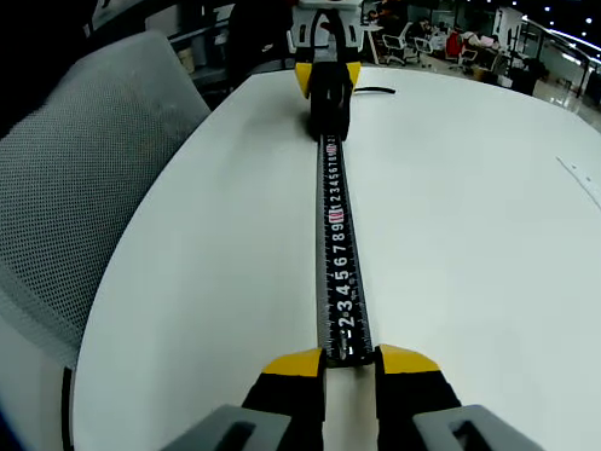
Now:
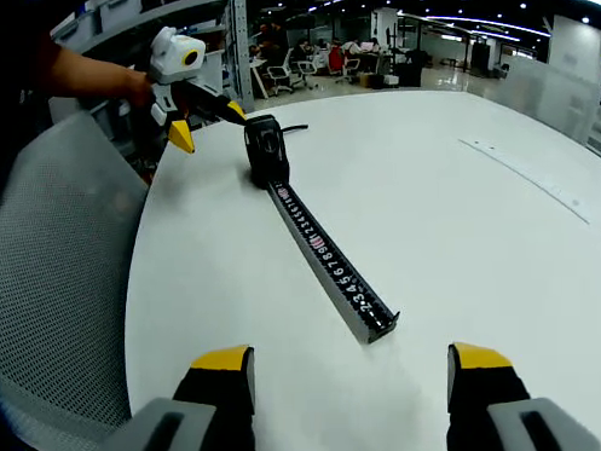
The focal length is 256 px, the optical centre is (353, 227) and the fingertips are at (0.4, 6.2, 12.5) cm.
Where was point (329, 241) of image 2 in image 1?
[349, 219]
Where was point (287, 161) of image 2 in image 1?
[348, 114]
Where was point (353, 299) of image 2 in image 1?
[337, 304]
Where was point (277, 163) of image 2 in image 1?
[336, 114]
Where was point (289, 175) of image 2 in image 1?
[348, 133]
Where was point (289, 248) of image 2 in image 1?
[306, 215]
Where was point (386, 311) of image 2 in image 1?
[367, 339]
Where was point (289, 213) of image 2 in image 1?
[325, 172]
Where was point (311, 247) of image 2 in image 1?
[326, 219]
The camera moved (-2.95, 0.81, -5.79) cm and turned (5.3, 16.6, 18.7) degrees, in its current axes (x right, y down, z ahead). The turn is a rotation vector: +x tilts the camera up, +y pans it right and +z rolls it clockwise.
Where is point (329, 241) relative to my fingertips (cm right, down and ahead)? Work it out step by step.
In image 1: (349, 219)
Lens distortion: small
Without the rotation = (349, 219) rotated by (-5.3, -16.6, -18.7) degrees = (275, 257)
Shift in x = 275 - 329 = -54 px
Pixels from centre = 275 - 353 = -78 px
Depth = (focal length * move right - pixels from centre * move ahead) / shift = (256 * (-2.95) - (-78) * (-5.79)) / (-54) = (-755.2 - 451.62) / (-54) = -1206.82 / (-54) = 22.3 cm
Right of the camera = (x - centre x) * depth / focal length = (329 - 353) * 22.3 / 256 = -2.1 cm
Down from the camera = (y - centre y) * depth / focal length = (241 - 227) * 22.3 / 256 = 1.2 cm
Offset = (right, down, depth) - fingertips = (-2.1, 1.2, 22.3) - (0.4, 6.2, 12.5) = (-2.5, -5.0, 9.8) cm
Is that point where the fingertips would close? no
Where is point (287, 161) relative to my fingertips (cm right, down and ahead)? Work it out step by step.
In image 1: (348, 114)
Lens distortion: small
Without the rotation = (348, 114) rotated by (-5.3, -16.6, -18.7) degrees = (240, 154)
Shift in x = 240 - 287 = -47 px
Pixels from centre = 240 - 353 = -113 px
Depth = (focal length * move right - pixels from centre * move ahead) / shift = (256 * (-2.95) - (-113) * (-5.79)) / (-47) = (-755.2 - 654.27) / (-47) = -1409.47 / (-47) = 30.0 cm
Right of the camera: about -8.2 cm
Down from the camera: about -8.1 cm
Offset = (right, down, depth) - fingertips = (-8.2, -8.1, 30.0) - (0.4, 6.2, 12.5) = (-8.6, -14.3, 17.5) cm
Is that point where the fingertips would close? no
